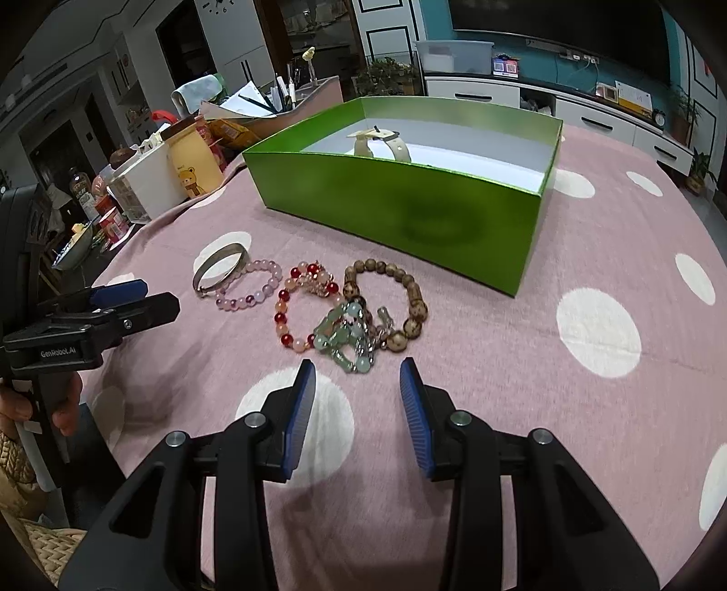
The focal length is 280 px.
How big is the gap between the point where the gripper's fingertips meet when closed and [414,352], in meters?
0.038

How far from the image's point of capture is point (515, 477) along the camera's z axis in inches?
2.48

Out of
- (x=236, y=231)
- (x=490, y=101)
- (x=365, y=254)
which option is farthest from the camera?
(x=490, y=101)

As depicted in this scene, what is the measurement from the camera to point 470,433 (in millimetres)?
71

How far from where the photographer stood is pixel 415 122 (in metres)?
0.312

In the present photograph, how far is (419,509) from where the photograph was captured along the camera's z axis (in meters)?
0.097

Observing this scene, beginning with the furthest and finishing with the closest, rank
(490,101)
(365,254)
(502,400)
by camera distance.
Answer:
(490,101)
(365,254)
(502,400)

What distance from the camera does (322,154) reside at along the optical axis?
180mm

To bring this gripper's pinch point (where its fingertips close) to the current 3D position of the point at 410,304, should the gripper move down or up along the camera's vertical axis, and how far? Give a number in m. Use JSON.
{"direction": "up", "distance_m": 0.031}

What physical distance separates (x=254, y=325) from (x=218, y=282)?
0.061m

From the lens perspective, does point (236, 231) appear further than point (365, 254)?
Yes

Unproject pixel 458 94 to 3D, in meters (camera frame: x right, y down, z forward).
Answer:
(0.616, -1.253, 1.339)

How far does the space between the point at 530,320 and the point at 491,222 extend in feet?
0.214

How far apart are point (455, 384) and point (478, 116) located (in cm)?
29.1

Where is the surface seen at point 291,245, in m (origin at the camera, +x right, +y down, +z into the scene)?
(-0.060, -0.044, 0.240)

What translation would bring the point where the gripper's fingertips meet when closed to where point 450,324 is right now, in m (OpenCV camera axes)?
(0.053, -0.019, 0.030)

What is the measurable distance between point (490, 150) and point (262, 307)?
301 millimetres

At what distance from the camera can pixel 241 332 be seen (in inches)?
7.32

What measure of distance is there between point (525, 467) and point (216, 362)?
187 millimetres

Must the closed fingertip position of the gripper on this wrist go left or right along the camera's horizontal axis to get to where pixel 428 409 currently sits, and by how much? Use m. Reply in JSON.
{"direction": "right", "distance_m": 0.022}

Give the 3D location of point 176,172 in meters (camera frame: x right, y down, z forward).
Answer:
(-0.323, -0.216, 0.382)

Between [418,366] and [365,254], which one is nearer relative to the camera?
[418,366]

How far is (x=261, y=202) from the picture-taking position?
1.037 ft

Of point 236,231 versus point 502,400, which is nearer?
point 502,400

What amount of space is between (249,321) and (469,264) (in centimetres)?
15.6

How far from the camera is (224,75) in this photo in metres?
2.032

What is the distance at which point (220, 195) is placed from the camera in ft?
1.213
